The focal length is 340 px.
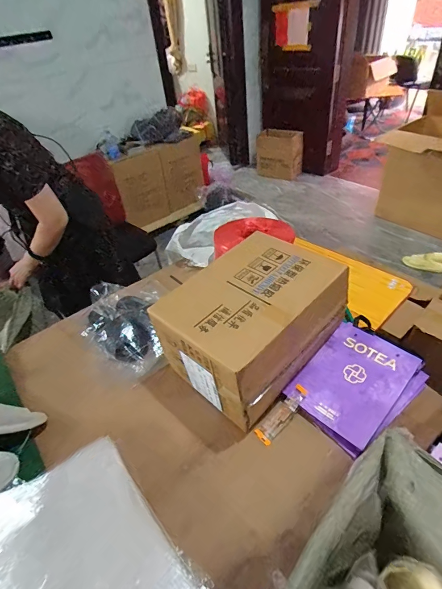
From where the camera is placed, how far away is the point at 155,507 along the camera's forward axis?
2.181 feet

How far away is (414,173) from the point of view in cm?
200.8

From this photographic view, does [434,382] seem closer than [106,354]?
No

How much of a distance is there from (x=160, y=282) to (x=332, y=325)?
619 millimetres

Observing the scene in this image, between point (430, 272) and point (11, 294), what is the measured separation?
1991 millimetres

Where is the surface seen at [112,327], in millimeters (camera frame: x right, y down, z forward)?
(-319, 98, 991)

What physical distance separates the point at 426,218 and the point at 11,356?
2.337 meters

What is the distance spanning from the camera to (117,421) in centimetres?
82.1

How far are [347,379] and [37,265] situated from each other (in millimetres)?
1058

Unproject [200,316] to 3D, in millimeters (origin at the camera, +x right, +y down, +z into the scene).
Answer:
(-43, 46, 719)

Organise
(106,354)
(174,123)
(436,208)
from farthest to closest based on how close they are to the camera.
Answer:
(174,123) > (436,208) > (106,354)

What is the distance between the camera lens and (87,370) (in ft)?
3.110

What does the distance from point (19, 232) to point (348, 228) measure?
2.142m

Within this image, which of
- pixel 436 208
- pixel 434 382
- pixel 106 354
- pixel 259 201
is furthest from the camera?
pixel 259 201

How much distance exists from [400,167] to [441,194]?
287 millimetres

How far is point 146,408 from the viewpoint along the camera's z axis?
2.727 ft

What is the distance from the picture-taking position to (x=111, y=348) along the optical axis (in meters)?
0.959

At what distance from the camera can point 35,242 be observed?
110.2 centimetres

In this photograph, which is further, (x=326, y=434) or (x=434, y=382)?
(x=434, y=382)

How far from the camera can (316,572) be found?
1.684 feet

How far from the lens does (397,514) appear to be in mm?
583

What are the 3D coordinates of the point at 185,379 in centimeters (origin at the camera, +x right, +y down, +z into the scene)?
(-8.6, 21.0, 82.5)

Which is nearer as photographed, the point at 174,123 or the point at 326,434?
the point at 326,434
